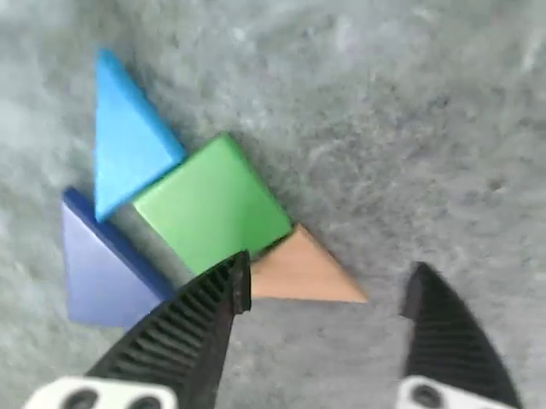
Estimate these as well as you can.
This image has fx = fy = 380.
* **depth at the dark blue triangle near [99, 273] (cm):** 12.7
* **camera depth of the light blue triangle near [124, 135] (cm):** 10.9
* **estimated depth of the tan triangle near [299, 274] (cm):** 12.7
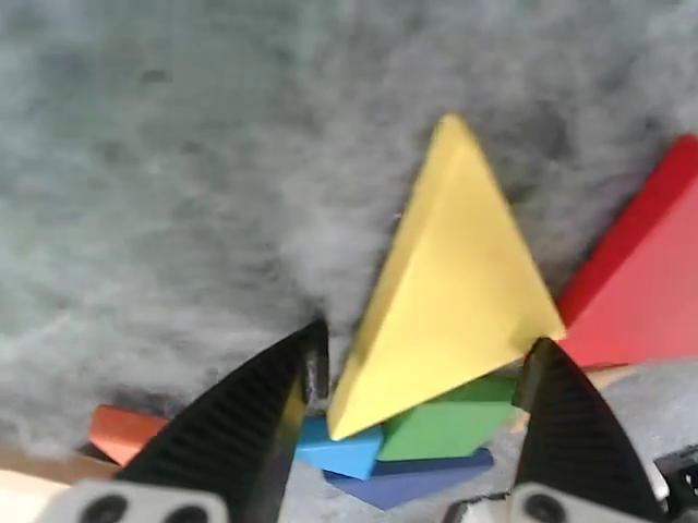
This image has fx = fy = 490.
* **depth at the point at [563, 476] (cm):** 8.2
* **camera depth of the point at [316, 78] (cm):** 7.3
* **estimated depth of the yellow triangle near [452, 283] (cm):** 10.2
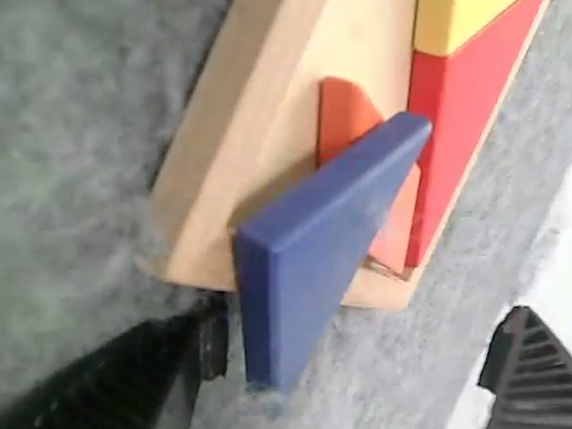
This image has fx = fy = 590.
* **depth at the tray near [261, 65] (cm):** 8.4
* **camera depth of the point at [390, 170] (cm):** 11.0
* **estimated depth of the point at [394, 124] (cm):** 11.6
